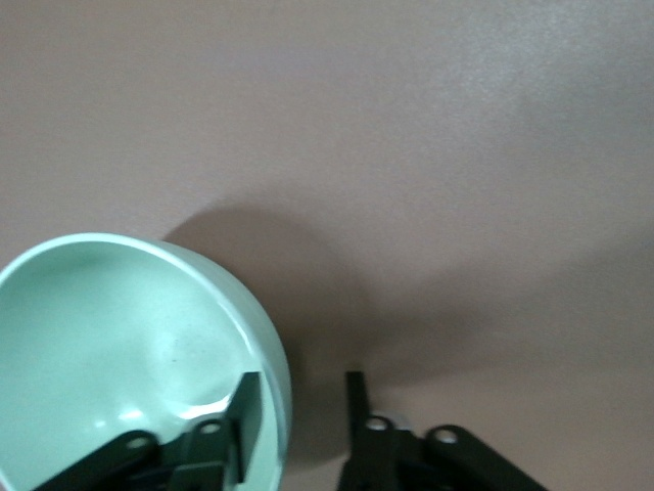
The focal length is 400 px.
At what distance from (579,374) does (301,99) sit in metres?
0.163

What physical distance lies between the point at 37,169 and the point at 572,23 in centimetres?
24.9

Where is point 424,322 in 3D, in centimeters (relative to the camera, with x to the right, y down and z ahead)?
(4.1, 3.3, 17.1)

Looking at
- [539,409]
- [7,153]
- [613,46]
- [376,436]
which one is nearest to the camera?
[376,436]

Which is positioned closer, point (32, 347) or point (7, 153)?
point (32, 347)

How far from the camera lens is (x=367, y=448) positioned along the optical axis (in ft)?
0.340

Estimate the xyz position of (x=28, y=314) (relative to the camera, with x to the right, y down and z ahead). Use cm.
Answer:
(-11.5, 2.6, 15.0)

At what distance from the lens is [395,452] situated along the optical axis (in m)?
0.104

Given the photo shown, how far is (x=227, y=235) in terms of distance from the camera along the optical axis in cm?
18.4

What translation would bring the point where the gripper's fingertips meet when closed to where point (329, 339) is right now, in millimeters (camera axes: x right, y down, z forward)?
(11, -18, 17)

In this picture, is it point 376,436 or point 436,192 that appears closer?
point 376,436

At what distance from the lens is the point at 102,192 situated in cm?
19.4

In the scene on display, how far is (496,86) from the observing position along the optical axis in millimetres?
154

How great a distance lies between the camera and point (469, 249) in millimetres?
164

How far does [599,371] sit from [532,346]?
0.027 metres

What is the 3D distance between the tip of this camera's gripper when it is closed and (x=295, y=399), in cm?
2.8

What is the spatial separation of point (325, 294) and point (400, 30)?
11.4 cm

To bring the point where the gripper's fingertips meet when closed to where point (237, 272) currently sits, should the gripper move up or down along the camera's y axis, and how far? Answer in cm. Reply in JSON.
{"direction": "up", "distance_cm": 4.8}

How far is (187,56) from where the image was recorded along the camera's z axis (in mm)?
177

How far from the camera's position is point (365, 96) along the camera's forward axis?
164mm

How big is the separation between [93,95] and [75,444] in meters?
0.156

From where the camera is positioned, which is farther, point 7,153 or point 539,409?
point 7,153

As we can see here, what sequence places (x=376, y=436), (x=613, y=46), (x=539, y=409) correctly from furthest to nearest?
(x=539, y=409), (x=613, y=46), (x=376, y=436)

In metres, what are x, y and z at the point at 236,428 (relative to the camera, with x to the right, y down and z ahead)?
(-0.029, 0.056, 0.122)

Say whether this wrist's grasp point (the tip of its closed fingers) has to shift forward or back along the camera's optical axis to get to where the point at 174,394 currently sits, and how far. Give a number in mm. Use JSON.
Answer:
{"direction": "forward", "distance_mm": 21}

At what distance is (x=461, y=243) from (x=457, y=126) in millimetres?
48

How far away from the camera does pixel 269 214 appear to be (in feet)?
0.588
